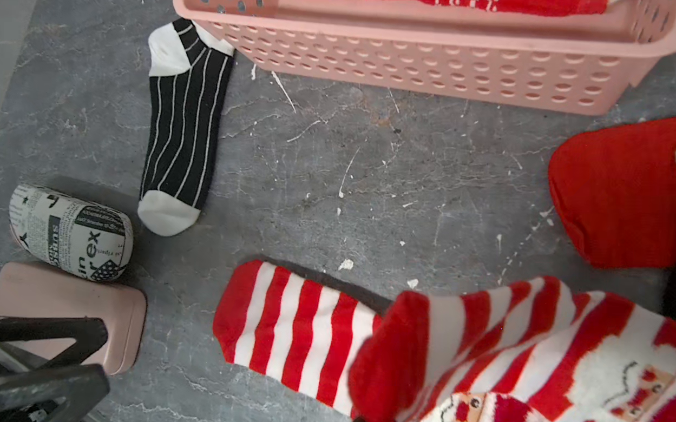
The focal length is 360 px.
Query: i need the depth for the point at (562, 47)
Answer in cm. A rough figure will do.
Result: ~16 centimetres.
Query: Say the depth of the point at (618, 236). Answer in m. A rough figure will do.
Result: ~0.20 metres.
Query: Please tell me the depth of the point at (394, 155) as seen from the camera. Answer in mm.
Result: ~270 millimetres.
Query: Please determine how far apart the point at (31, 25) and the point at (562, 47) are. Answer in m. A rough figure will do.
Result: ~0.58 metres.
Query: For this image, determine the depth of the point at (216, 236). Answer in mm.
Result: ~325 millimetres.
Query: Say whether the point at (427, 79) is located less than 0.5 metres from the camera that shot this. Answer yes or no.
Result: Yes.
